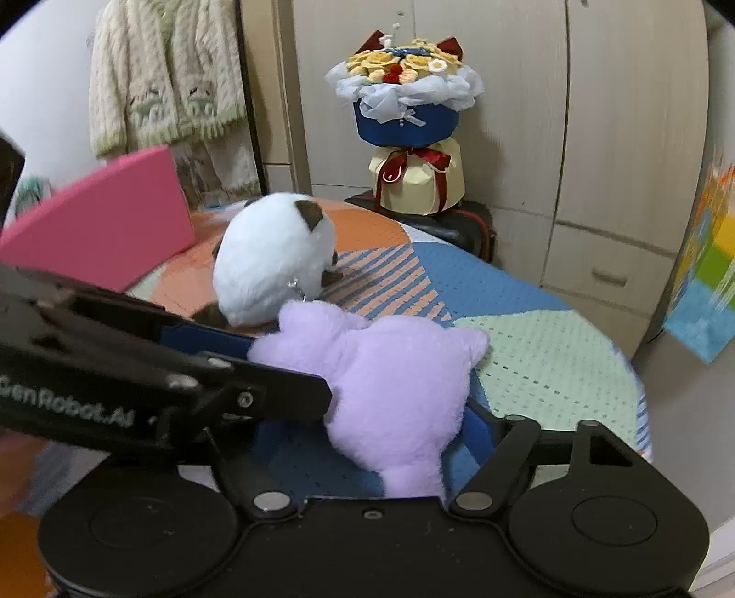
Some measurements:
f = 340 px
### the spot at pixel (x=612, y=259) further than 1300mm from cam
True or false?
false

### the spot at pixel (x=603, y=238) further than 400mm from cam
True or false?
true

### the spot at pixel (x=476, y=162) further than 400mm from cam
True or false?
true

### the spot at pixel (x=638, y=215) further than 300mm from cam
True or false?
true

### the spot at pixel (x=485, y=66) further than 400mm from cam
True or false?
true

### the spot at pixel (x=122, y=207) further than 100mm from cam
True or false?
true

